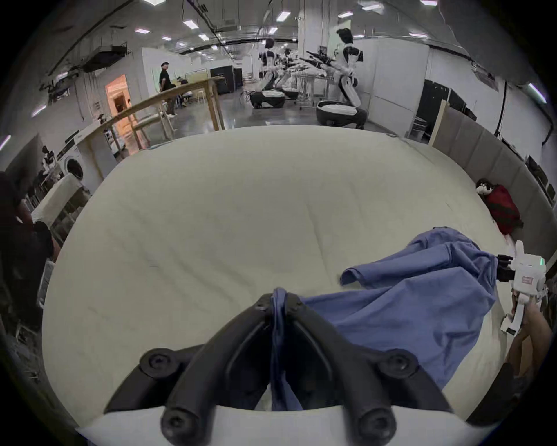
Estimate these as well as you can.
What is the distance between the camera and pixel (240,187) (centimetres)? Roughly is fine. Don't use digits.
thirty-six centimetres
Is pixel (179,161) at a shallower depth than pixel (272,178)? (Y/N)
N
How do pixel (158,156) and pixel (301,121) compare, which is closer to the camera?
pixel (158,156)
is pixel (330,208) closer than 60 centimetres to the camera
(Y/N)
Y
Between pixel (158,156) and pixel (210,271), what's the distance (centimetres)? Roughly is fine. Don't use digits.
sixty-one centimetres
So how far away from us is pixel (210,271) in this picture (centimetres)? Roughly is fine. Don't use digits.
twenty-three centimetres
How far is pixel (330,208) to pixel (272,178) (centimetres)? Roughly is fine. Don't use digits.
sixteen centimetres
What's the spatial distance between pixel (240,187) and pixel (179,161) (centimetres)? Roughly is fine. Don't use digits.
thirty-one centimetres
